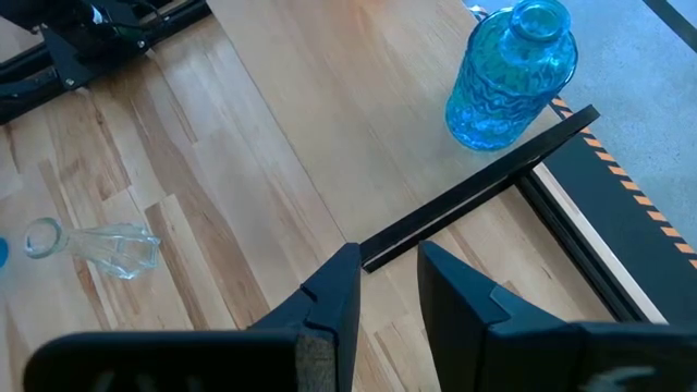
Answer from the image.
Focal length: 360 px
As viewed from the wrist camera, by how much is the blue vase seen at x=510, y=75 above or below the gripper's line, in inches? Tell me briefly. Answer: Target offset 2.0 in up.
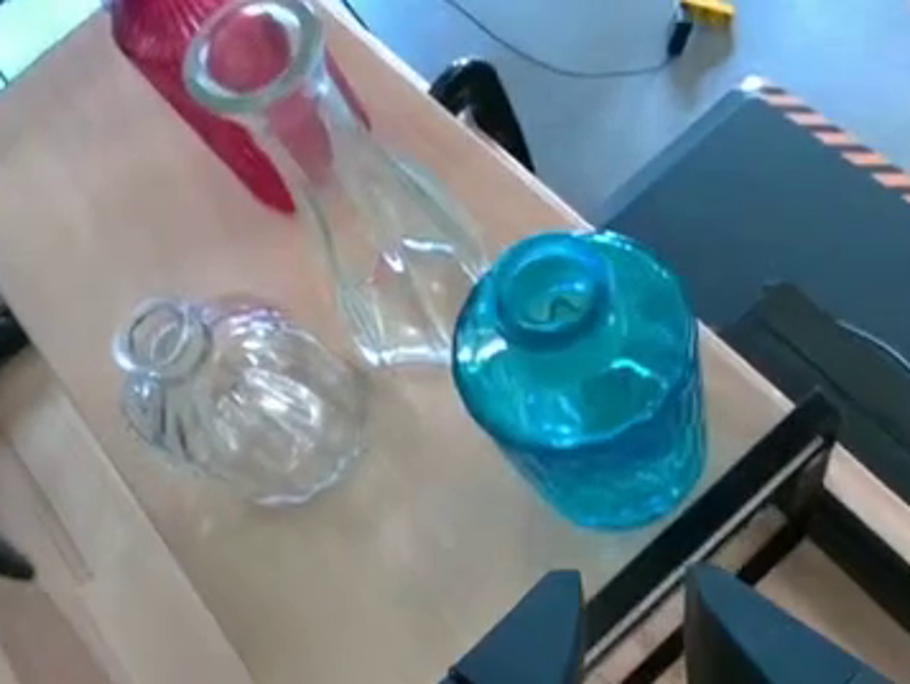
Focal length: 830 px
As viewed from the wrist camera, by how much is the teal vase seen at x=579, y=379 above or below the gripper's line, in inches? Tell me briefly. Answer: Target offset 0.2 in up.
